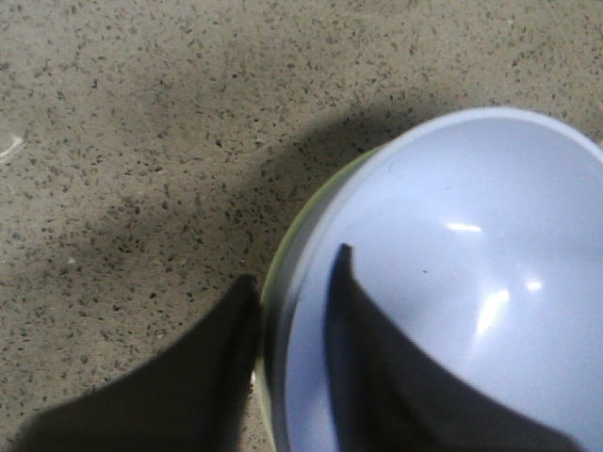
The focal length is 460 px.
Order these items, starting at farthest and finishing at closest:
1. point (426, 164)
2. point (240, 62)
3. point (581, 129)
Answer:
1. point (581, 129)
2. point (240, 62)
3. point (426, 164)

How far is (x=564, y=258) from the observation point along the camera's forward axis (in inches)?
6.31

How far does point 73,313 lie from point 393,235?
122mm

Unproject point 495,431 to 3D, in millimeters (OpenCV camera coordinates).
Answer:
(26, 30, 62)

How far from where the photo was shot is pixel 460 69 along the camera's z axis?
0.214 m

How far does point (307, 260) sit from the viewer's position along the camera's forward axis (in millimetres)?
111

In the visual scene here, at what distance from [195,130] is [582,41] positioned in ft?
0.629

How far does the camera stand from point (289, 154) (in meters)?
0.196

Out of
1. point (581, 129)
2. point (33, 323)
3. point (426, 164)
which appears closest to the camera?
point (426, 164)

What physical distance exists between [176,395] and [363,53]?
174mm

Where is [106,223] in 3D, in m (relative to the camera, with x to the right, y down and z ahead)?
(-0.076, 0.007, 0.180)

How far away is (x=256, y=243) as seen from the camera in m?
0.190

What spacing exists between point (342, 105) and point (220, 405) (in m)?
0.151

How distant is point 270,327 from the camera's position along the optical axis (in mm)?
115

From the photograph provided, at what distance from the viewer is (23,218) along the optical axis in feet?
0.574

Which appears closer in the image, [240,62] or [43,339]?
[43,339]

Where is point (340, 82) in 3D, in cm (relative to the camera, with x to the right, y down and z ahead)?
(1.7, -5.4, 20.3)

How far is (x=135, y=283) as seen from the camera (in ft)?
0.590

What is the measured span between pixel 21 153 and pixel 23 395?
90 millimetres

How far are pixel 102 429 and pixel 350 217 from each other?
0.344ft

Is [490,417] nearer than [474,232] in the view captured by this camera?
Yes

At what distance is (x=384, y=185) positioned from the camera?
0.488 ft
